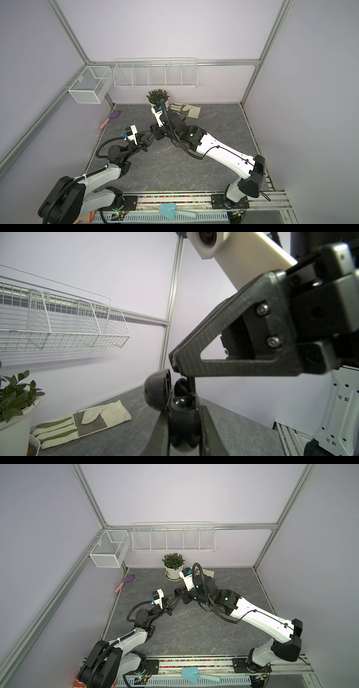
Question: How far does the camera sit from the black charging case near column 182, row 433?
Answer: About 6.8 centimetres

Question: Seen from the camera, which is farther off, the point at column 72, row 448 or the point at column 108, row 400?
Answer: The point at column 108, row 400

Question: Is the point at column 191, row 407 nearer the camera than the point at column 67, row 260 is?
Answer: Yes

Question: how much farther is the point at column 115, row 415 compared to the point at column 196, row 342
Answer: About 40.8 centimetres

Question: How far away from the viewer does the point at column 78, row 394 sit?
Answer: About 50.1 centimetres

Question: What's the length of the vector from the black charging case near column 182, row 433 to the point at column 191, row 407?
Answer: About 1.4 centimetres

